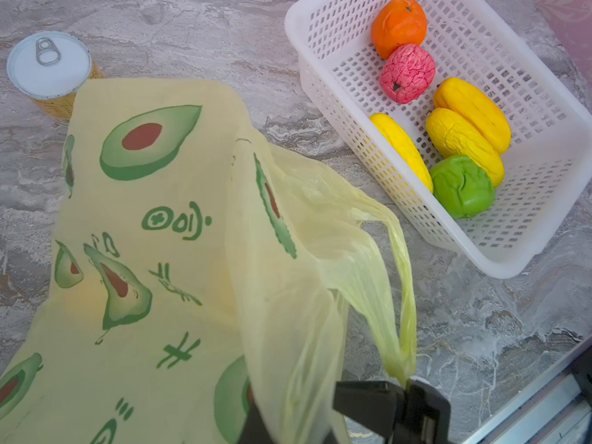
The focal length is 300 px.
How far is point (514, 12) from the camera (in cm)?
56.6
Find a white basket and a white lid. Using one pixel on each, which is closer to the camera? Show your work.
White basket: at (477, 49), depth ≈ 41.0 cm
White lid: at (49, 63), depth ≈ 30.3 cm
Compare the depths: 30.3 < 41.0
Closer: white lid
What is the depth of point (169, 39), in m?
0.406
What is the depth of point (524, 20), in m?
0.565
